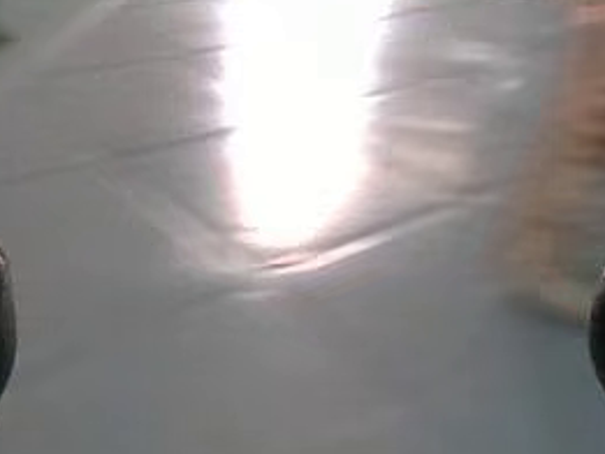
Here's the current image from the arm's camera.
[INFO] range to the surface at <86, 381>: 23.4cm
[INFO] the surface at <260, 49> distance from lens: 55.9cm
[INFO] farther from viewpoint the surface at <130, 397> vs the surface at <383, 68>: The surface at <383, 68>
